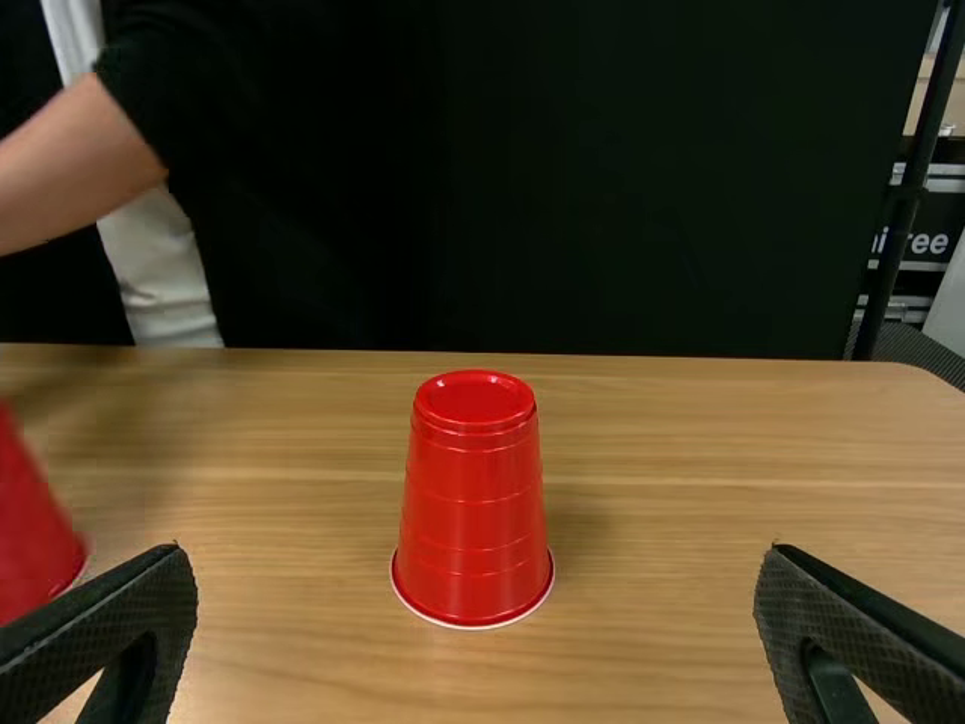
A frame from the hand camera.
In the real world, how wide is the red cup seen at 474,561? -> 7.2 cm or so.
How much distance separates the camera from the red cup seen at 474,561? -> Somewhere near 29.5 cm.
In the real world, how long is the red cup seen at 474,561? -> 13.5 cm, roughly.
